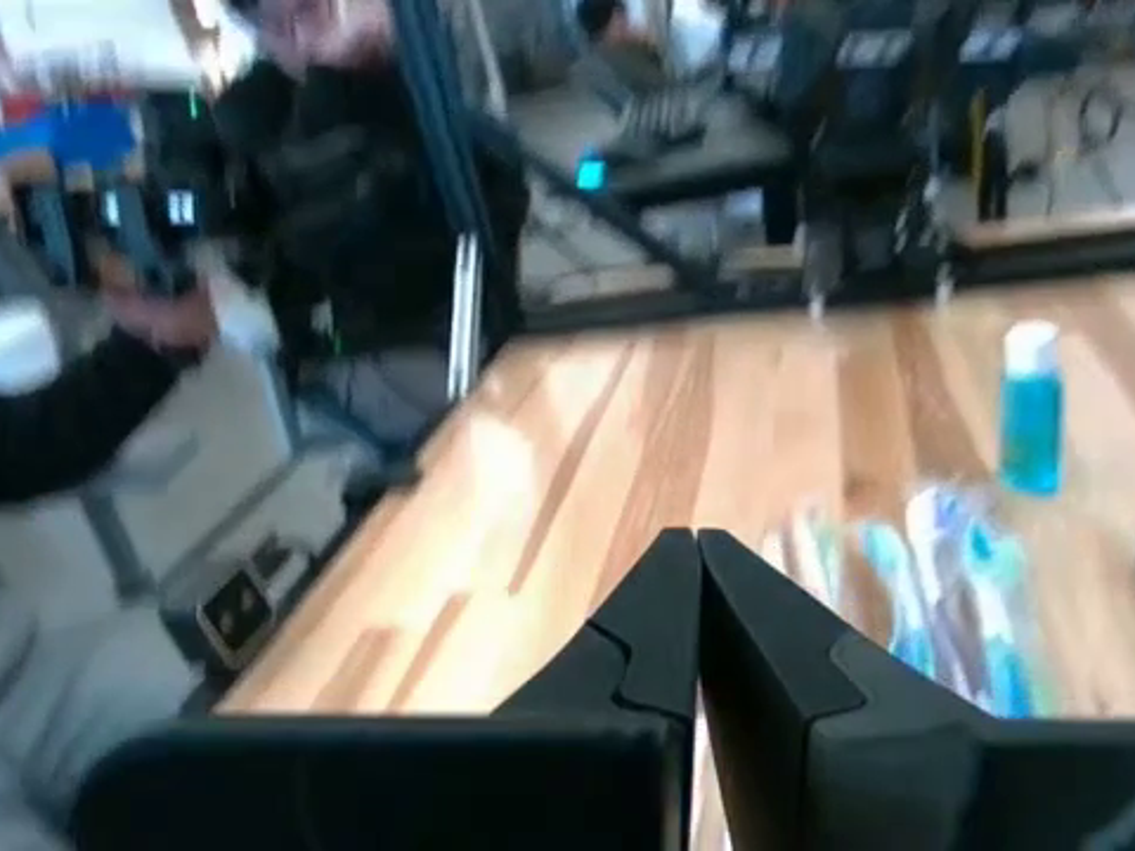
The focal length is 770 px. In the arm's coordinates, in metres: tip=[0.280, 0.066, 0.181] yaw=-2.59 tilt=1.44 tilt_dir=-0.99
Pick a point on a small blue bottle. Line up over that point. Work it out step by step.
Small blue bottle: pixel (1034, 377)
Spot straight below the gripper: below the image
Gap right in the image ≈ 0.176 m
Gap up in the image ≈ 0.270 m
Image right, in the arm's axes = (cos(yaw), sin(yaw)) = (cos(-2.59), sin(-2.59)) = (-0.852, -0.524)
Image up, in the arm's axes = (-sin(yaw), cos(yaw)) = (0.524, -0.852)
Move = gap right · image right + gap up · image up = 0.176 · (-0.852, -0.524) + 0.270 · (0.524, -0.852) = (-0.008, -0.322) m
Goal = tip + move = (0.280, 0.066) + (-0.008, -0.322) = (0.272, -0.256) m
Length of the move = √((-0.008)² + (-0.322)²) = 0.322 m
Lined up before the move (within 0.02 m)? 0.322 ≥ 0.02, so no
